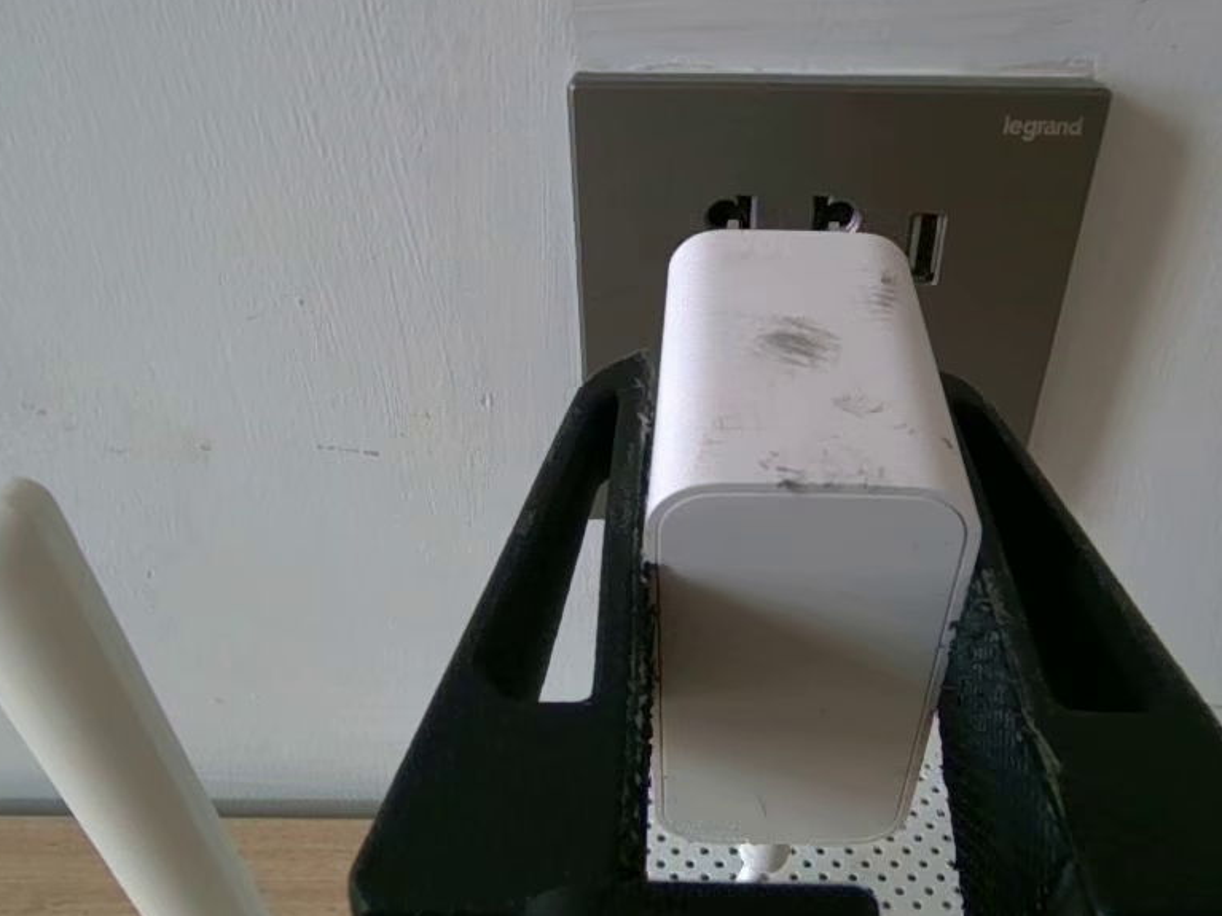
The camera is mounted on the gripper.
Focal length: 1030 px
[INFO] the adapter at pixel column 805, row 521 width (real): 1.2 inches.
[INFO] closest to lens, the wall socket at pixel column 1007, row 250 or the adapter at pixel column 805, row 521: The adapter.
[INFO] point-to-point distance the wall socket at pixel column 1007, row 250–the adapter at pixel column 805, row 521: 4.1 inches.
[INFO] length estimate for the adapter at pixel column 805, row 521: 2.8 inches.
